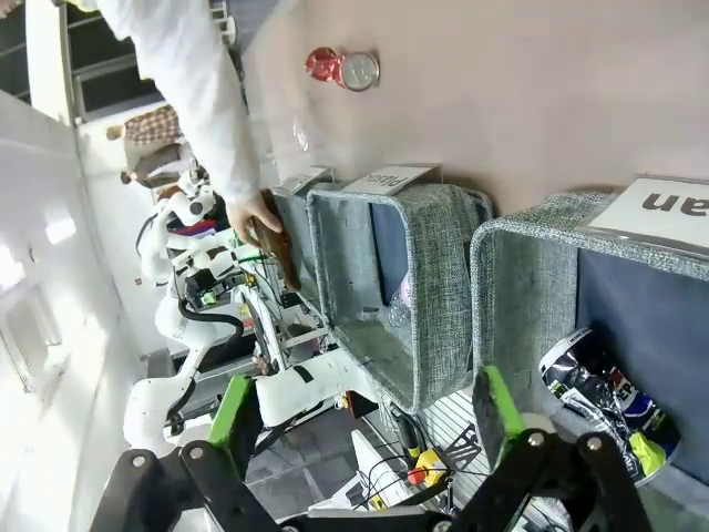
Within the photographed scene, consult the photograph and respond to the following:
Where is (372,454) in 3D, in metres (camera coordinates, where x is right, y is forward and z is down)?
(0.054, 1.126, 0.546)

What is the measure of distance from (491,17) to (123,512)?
0.379 metres

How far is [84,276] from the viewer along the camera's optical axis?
3763 millimetres

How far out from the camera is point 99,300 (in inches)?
158.83

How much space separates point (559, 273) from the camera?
0.952ft

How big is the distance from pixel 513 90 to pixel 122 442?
4320 mm

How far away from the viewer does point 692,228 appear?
0.478 feet

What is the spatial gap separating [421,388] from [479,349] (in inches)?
3.65

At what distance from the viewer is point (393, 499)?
1.054 metres

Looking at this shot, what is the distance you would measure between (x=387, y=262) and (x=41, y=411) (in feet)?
9.135

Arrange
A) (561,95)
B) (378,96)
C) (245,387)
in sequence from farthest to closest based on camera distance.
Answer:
(378,96) → (561,95) → (245,387)

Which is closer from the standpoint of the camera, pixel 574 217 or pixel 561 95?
pixel 574 217

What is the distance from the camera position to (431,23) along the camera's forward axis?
1.125 ft

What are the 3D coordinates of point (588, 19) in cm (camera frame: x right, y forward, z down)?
(16.0, 20.1, -17.3)

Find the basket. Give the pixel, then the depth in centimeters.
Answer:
[521,288], 30.9 centimeters

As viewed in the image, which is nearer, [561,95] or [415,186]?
[561,95]

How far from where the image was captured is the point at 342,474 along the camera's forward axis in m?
4.229

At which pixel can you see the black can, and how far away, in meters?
(604, 394), 0.237 meters

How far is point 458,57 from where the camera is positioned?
0.331 m
